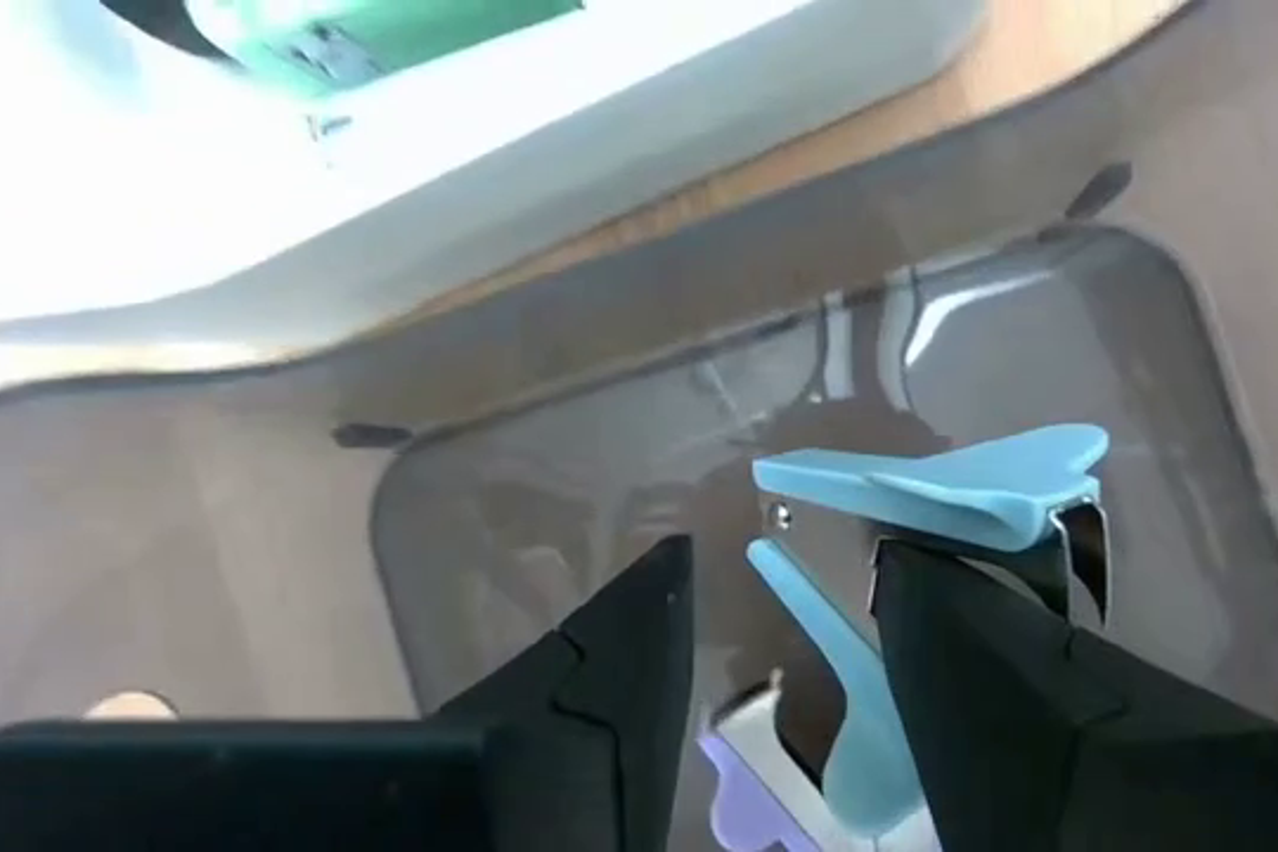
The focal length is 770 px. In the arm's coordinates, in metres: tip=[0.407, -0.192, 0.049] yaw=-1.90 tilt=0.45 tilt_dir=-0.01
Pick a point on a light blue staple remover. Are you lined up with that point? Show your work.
Light blue staple remover: pixel (1002, 495)
Going straight down, the gripper lands at: (796, 539)
Error right in the picture ≈ 0.027 m
Error up in the picture ≈ 0.010 m
Picture right, in the arm's axes = (cos(yaw), sin(yaw)) = (cos(-1.90), sin(-1.90)) = (-0.323, -0.946)
Picture up, in the arm's axes = (-sin(yaw), cos(yaw)) = (0.946, -0.323)
Move = error right * picture right + error up * picture up = 0.027 * (-0.323, -0.946) + 0.010 * (0.946, -0.323) = (0.001, -0.029) m
Goal = tip + move = (0.407, -0.192) + (0.001, -0.029) = (0.408, -0.221) m
Length of the move = sqrt(0.001^2 + (-0.029)^2) = 0.029 m
Lined up (within 0.02 m)? 0.029 >= 0.02, so no
